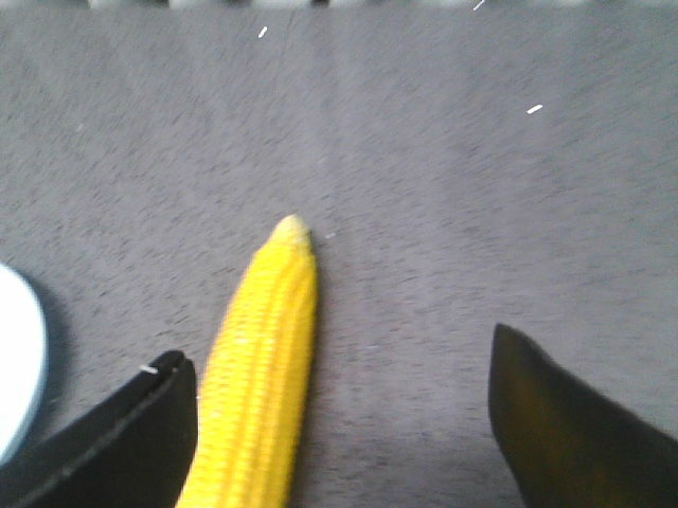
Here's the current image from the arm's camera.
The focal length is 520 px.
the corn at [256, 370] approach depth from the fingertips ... 11.2cm.
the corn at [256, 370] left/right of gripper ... Left.
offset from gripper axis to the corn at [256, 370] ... Left: 4.1cm, down: 7.3cm.
